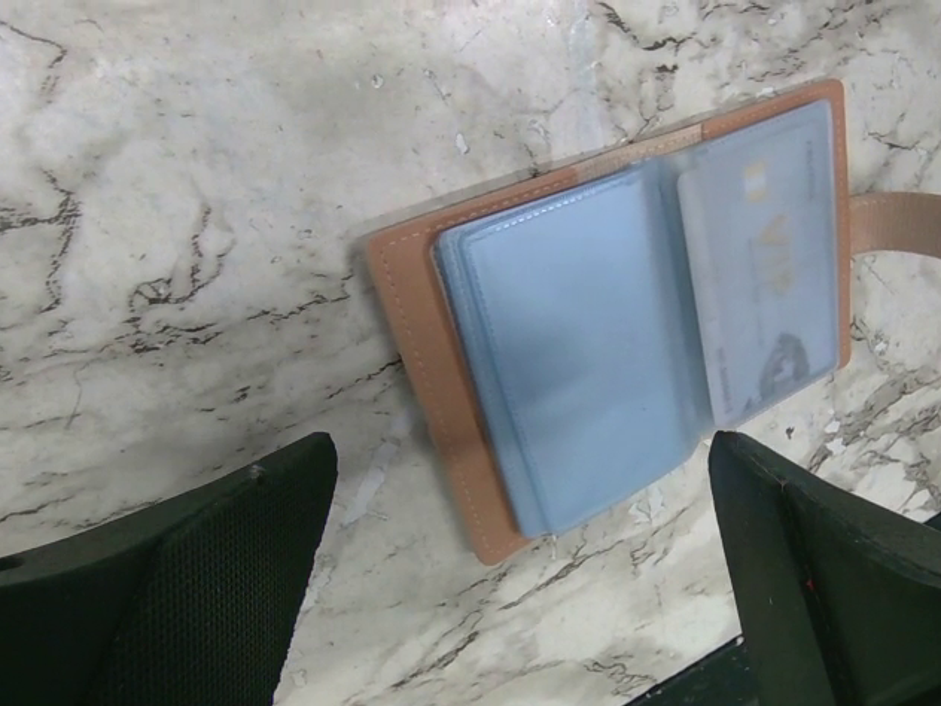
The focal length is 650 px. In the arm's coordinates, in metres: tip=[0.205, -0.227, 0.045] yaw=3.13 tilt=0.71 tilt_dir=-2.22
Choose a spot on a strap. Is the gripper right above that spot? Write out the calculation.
Strap: pixel (940, 227)
Where the gripper would land: (480, 408)
Gap right in the picture ≈ 0.149 m
Gap up in the picture ≈ 0.042 m
Picture right, in the arm's axes = (cos(yaw), sin(yaw)) = (cos(3.13), sin(3.13)) = (-1.000, 0.012)
Picture up, in the arm's axes = (-sin(yaw), cos(yaw)) = (-0.012, -1.000)
Move = gap right × picture right + gap up × picture up = 0.149 × (-1.000, 0.012) + 0.042 × (-0.012, -1.000) = (-0.150, -0.040) m
Goal = tip + move = (0.205, -0.227) + (-0.150, -0.040) = (0.055, -0.267) m
Distance to move = √((-0.150)² + (-0.040)²) = 0.155 m
Lined up (within 0.02 m)? 0.155 ≥ 0.02, so no
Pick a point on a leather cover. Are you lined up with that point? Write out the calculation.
Leather cover: pixel (401, 246)
Where the gripper would land: (480, 408)
Gap right in the picture ≈ -0.017 m
Gap up in the picture ≈ 0.043 m
Picture right, in the arm's axes = (cos(yaw), sin(yaw)) = (cos(3.13), sin(3.13)) = (-1.000, 0.012)
Picture up, in the arm's axes = (-sin(yaw), cos(yaw)) = (-0.012, -1.000)
Move = gap right × picture right + gap up × picture up = -0.017 × (-1.000, 0.012) + 0.043 × (-0.012, -1.000) = (0.016, -0.043) m
Goal = tip + move = (0.205, -0.227) + (0.016, -0.043) = (0.221, -0.270) m
Distance to move = √(0.016² + (-0.043)²) = 0.046 m
Lined up (within 0.02 m)? 0.046 ≥ 0.02, so no
